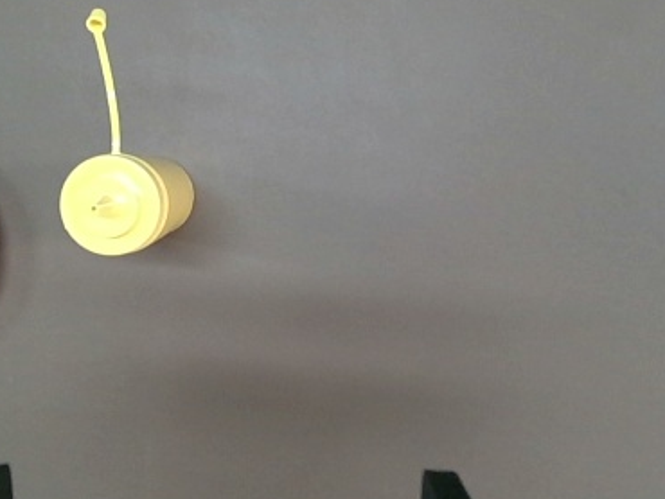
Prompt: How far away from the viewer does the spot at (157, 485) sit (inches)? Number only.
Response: 23.5

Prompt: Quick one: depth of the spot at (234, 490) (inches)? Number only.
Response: 23.7

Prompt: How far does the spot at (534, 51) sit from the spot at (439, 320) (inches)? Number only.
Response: 9.2

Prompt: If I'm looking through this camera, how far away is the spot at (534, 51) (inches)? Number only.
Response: 22.8

